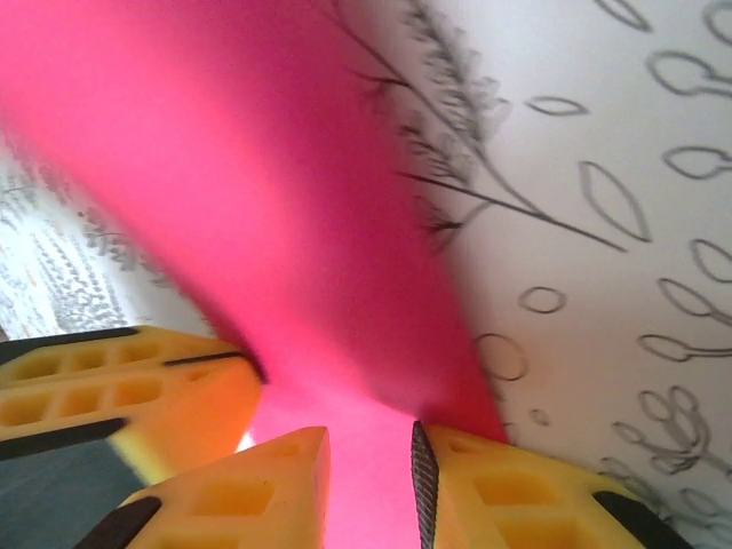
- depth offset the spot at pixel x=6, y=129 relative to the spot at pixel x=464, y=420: 114 millimeters
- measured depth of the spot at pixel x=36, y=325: 372 millimeters
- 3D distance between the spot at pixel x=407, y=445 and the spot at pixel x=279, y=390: 45 millimeters
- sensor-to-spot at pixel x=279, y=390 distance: 127 millimeters
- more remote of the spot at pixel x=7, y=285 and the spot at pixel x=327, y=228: the spot at pixel x=7, y=285
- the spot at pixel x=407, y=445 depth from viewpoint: 98 millimeters
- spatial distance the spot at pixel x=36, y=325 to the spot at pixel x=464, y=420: 416 millimeters
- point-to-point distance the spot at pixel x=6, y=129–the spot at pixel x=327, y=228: 199 millimeters
